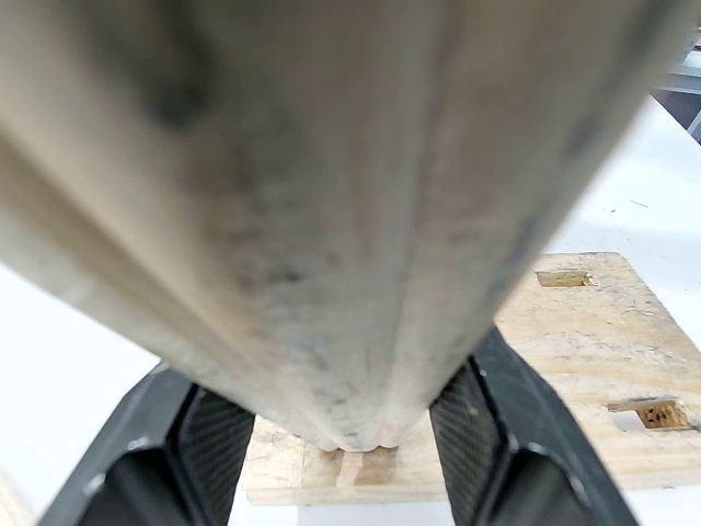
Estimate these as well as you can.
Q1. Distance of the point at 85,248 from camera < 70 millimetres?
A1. Yes

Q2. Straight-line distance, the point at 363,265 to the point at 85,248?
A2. 31 millimetres

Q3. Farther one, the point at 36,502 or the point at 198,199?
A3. The point at 36,502

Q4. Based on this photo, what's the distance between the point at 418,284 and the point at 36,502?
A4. 204 millimetres

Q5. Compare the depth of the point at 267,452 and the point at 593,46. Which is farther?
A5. The point at 267,452

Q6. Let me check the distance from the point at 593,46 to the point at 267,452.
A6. 129 millimetres

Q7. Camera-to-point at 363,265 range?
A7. 41 millimetres

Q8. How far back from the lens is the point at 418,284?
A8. 44 millimetres

